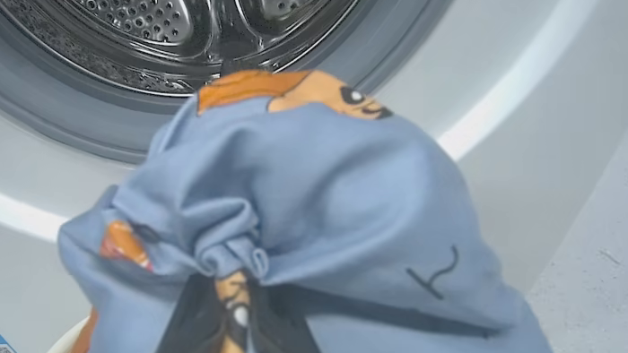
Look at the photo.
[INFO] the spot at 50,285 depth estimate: 0.337 m.
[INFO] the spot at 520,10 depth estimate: 0.280 m.
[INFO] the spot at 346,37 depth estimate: 0.298 m.
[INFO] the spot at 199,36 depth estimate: 0.587 m.
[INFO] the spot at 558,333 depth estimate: 0.564 m.
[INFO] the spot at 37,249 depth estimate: 0.310 m.
